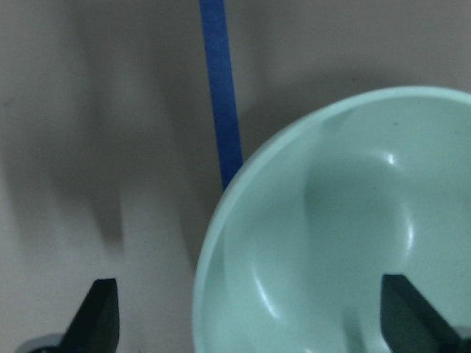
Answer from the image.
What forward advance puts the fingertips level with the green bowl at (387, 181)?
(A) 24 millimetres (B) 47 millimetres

A

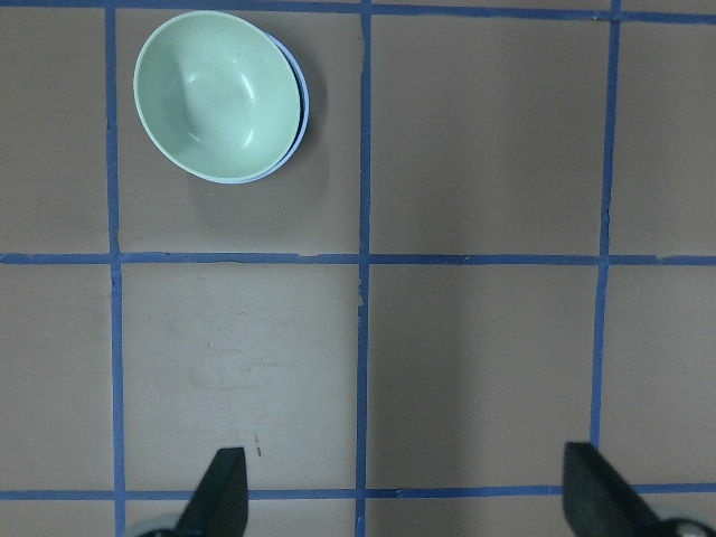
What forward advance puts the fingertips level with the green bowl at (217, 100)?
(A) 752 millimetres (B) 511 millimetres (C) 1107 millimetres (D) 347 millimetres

D

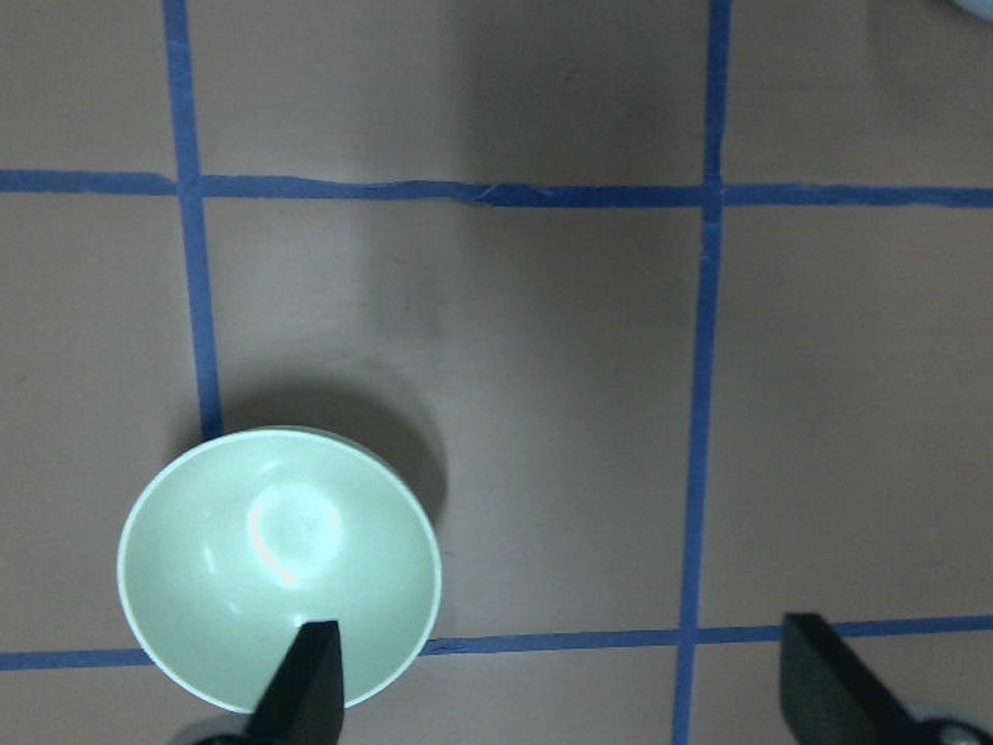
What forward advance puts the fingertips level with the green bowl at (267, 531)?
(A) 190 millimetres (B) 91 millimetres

A

